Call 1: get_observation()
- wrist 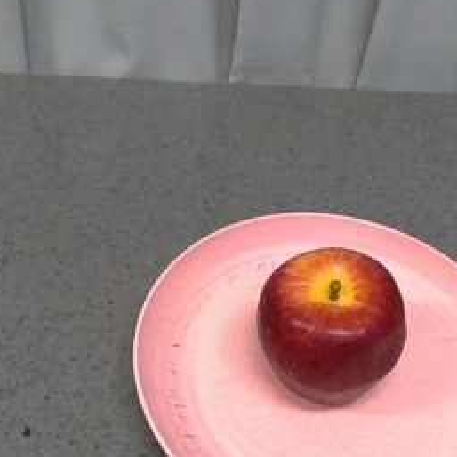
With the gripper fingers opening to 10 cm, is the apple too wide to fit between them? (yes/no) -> no
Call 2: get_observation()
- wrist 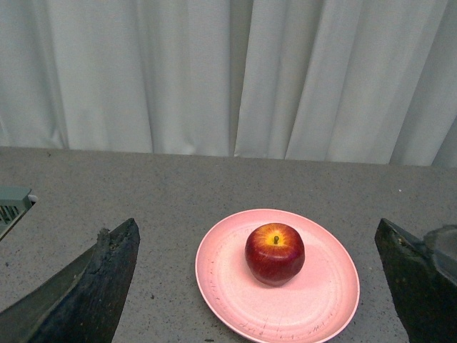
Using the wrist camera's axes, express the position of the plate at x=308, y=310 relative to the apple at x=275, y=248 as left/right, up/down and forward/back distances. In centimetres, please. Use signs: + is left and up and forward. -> (-4.4, -8.2, 0.3)
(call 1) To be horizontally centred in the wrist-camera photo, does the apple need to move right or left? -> left
